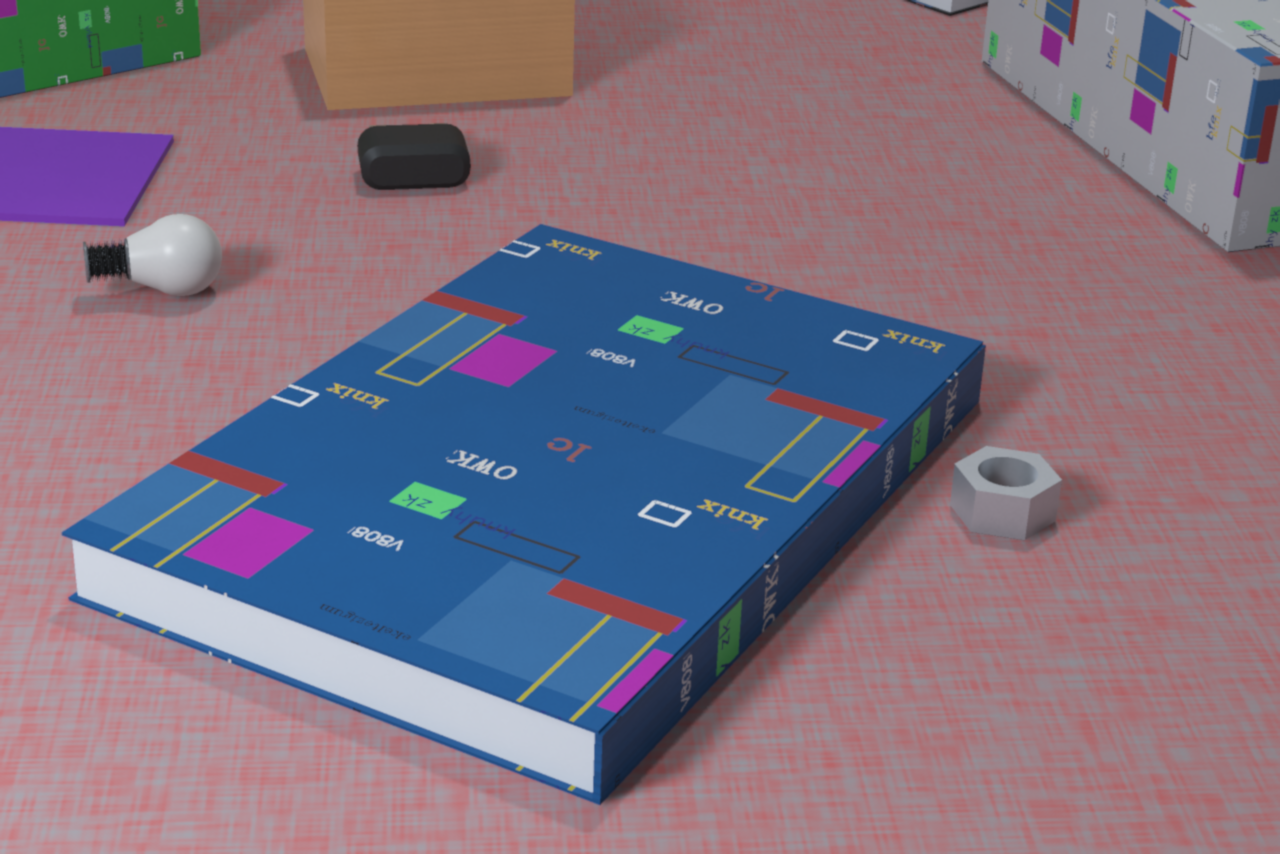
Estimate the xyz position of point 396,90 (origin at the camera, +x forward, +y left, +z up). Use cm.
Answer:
(88.6, 9.6, 13.2)

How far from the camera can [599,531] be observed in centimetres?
57.7

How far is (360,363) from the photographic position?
653 millimetres

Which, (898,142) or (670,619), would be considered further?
(898,142)

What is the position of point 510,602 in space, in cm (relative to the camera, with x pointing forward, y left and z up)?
(54.6, 3.1, -4.2)

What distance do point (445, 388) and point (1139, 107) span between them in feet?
1.079

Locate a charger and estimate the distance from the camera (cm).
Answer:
[413, 156], 80.8 cm

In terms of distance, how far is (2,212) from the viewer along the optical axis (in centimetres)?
78.0

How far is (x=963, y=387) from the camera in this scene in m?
0.671

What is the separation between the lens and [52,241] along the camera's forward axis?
30.21 inches

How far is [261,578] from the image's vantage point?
1.811 ft

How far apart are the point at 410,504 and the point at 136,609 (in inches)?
2.91

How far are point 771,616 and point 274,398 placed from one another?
15.7 cm

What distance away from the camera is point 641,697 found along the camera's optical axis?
20.33 inches

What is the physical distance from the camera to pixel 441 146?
0.811m

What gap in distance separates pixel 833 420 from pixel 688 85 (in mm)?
321

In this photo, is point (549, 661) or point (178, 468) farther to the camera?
point (178, 468)

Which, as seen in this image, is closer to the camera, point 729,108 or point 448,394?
point 448,394

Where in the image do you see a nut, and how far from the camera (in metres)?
(1005, 492), 0.615 metres
